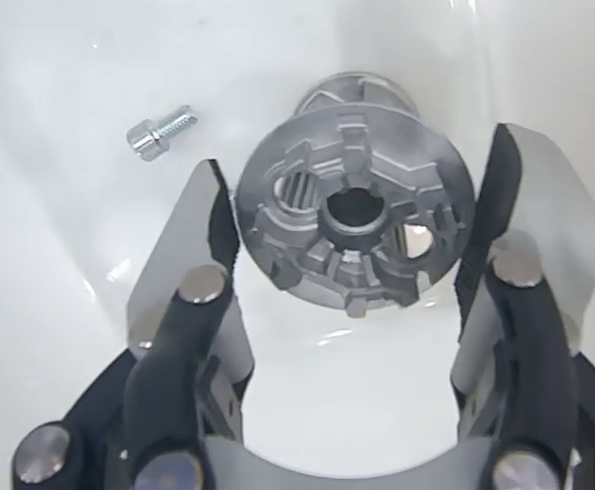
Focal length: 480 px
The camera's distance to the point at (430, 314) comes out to 0.216 meters.
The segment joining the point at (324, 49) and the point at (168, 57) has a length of 0.053 meters.
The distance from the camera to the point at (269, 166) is 0.110 meters.
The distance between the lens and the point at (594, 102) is 0.150 meters.
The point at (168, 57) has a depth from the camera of 0.161 meters.
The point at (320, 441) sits 0.269 meters from the camera.
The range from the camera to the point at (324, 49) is 0.153 meters.
